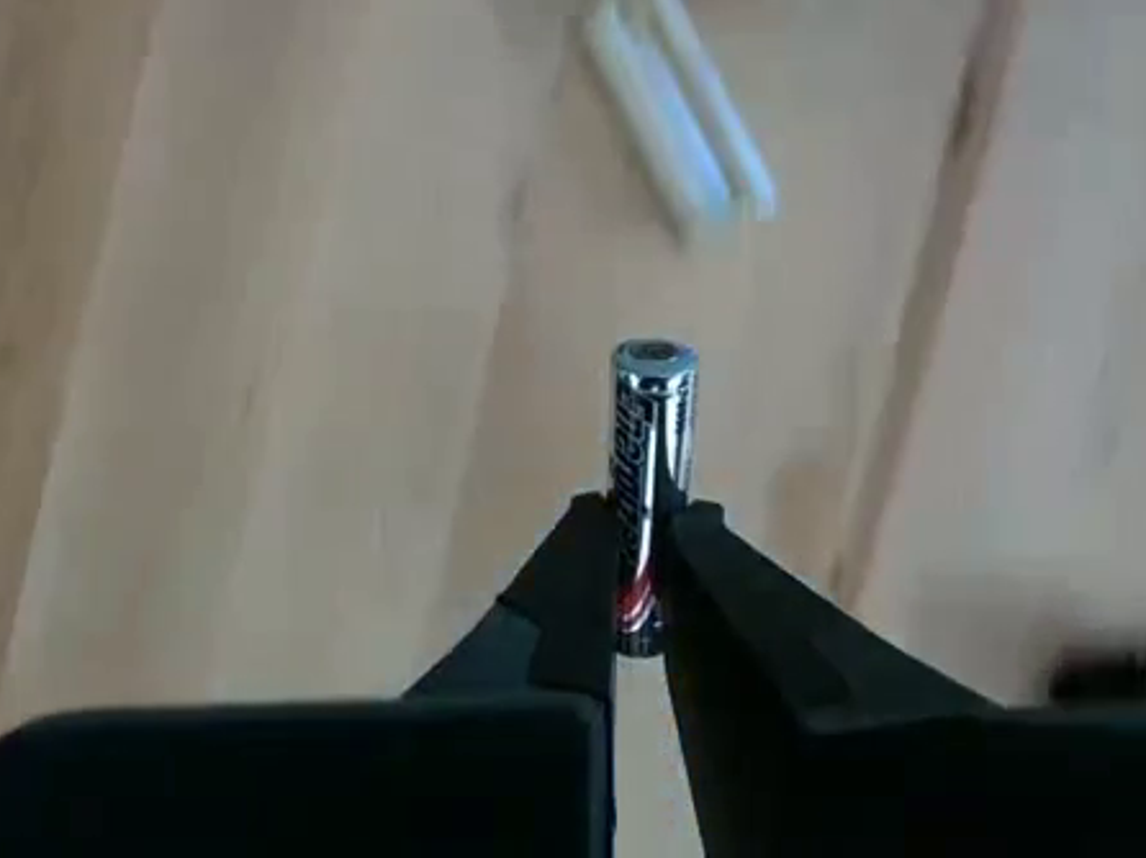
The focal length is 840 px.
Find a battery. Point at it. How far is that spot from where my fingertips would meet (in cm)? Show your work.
Where the fingertips would meet: pixel (657, 540), depth ≈ 10.9 cm
Battery: pixel (643, 489), depth ≈ 10.0 cm
Forward = object depth - fingertip depth = 10.0 - 10.9 = -0.9 cm
Right of the fingertips ≈ -0.3 cm
Down from the fingertips ≈ -0.8 cm
Straight-line distance = √(forward² + right² + down²) = √((-0.9)² + (-0.3)² + (-0.8)²) = 1.2 cm
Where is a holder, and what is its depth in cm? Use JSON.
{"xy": [677, 111], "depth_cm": 18.7}
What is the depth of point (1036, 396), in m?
0.19
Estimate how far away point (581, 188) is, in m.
0.18
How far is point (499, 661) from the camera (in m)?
0.07
